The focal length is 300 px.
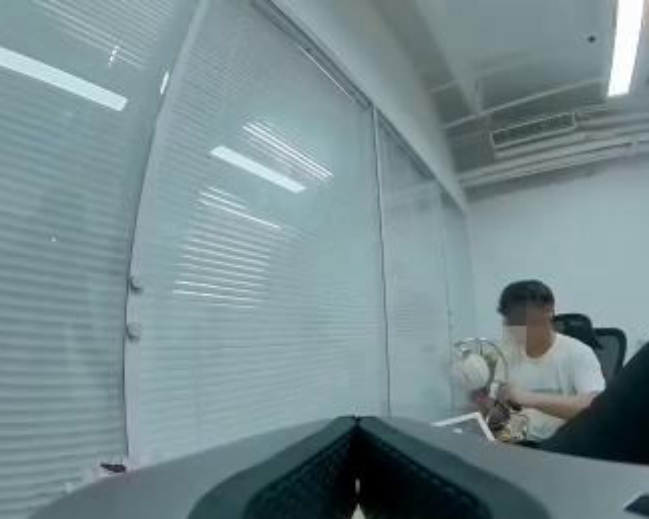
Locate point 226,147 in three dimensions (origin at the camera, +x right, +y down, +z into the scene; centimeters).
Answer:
(-28.3, -31.8, 83.1)

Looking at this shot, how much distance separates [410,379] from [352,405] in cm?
55.6

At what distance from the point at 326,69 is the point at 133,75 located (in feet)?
3.29

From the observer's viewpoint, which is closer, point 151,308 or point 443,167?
point 151,308

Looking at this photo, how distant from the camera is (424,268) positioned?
75.87 inches

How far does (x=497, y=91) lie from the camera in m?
2.67

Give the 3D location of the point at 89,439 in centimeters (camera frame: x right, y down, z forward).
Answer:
(-45.0, 33.0, 44.6)

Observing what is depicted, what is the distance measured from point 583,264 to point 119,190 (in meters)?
3.89

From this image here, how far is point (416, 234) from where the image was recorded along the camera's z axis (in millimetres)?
1914

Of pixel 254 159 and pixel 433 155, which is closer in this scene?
pixel 254 159

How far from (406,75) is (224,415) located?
8.926 ft

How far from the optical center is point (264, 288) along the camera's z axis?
2.846 ft

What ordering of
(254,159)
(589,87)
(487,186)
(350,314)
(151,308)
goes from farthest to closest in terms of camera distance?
(487,186)
(589,87)
(350,314)
(254,159)
(151,308)

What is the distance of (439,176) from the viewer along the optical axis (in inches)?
100.83

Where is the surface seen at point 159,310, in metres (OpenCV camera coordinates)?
(-0.361, 0.109, 0.622)

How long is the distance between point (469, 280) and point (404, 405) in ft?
6.64

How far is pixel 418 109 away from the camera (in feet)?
7.92

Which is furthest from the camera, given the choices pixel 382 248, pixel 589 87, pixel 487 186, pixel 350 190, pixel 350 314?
pixel 487 186

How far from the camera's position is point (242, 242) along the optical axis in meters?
0.83

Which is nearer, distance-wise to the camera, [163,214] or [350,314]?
[163,214]

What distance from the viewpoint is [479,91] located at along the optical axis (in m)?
2.68

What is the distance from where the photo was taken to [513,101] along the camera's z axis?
2585mm

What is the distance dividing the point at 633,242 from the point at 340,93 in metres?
3.48
